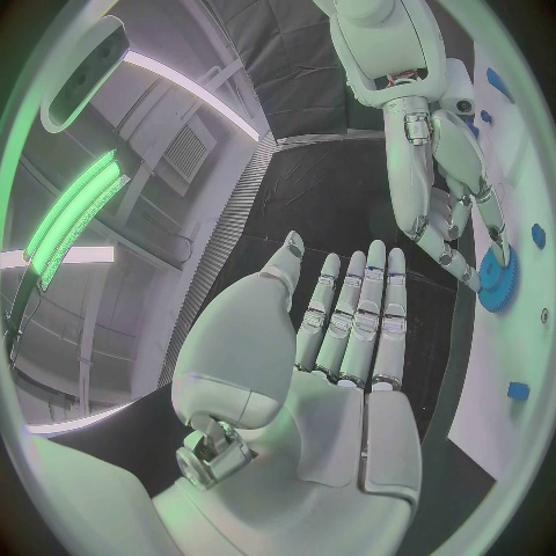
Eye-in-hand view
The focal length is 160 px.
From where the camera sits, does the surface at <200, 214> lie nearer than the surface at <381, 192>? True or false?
false
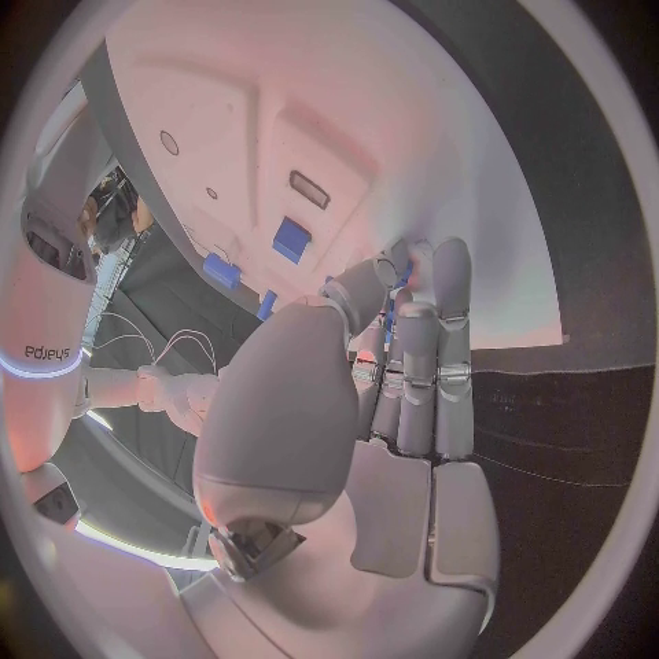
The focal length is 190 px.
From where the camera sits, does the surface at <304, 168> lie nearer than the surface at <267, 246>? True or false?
true
